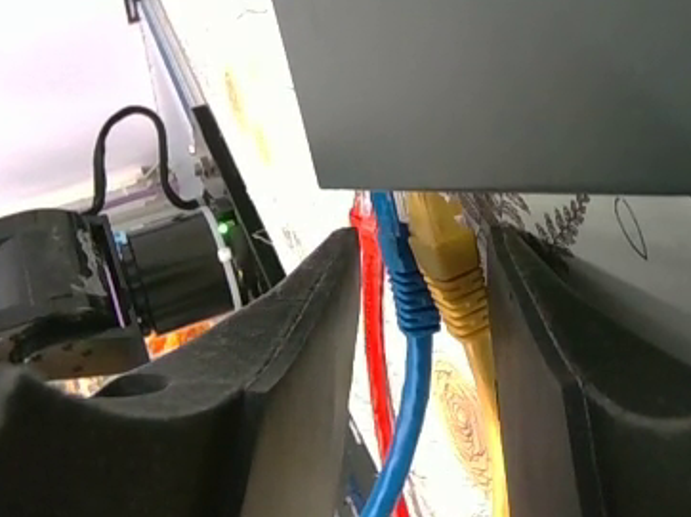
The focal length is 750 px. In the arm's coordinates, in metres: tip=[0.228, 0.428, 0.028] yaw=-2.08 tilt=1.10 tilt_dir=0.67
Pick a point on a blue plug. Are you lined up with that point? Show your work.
Blue plug: at (411, 271)
Going straight down, the gripper lands at: (440, 239)
Error right in the picture ~ -0.008 m
Error up in the picture ~ -0.012 m
Picture right, in the arm's axes = (cos(yaw), sin(yaw)) = (cos(-2.08), sin(-2.08)) = (-0.487, -0.873)
Picture up, in the arm's axes = (-sin(yaw), cos(yaw)) = (0.873, -0.487)
Move = error right * picture right + error up * picture up = -0.008 * (-0.487, -0.873) + (-0.012) * (0.873, -0.487) = (-0.007, 0.013) m
New position = tip + move = (0.228, 0.428) + (-0.007, 0.013) = (0.221, 0.441) m
Length of the move = sqrt((-0.007)**2 + 0.013**2) = 0.015 m
Lined up (within 0.02 m)? 0.015 < 0.02, so yes
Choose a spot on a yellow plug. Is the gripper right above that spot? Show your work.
Yellow plug: at (462, 277)
Going straight down, the gripper lands at: (440, 239)
Error right in the picture ~ 0.004 m
Error up in the picture ~ -0.008 m
Picture right, in the arm's axes = (cos(yaw), sin(yaw)) = (cos(-2.08), sin(-2.08)) = (-0.487, -0.873)
Picture up, in the arm's axes = (-sin(yaw), cos(yaw)) = (0.873, -0.487)
Move = error right * picture right + error up * picture up = 0.004 * (-0.487, -0.873) + (-0.008) * (0.873, -0.487) = (-0.009, 0.000) m
New position = tip + move = (0.228, 0.428) + (-0.009, 0.000) = (0.219, 0.428) m
Length of the move = sqrt((-0.009)**2 + 0.000**2) = 0.009 m
Lined up (within 0.02 m)? 0.009 < 0.02, so yes
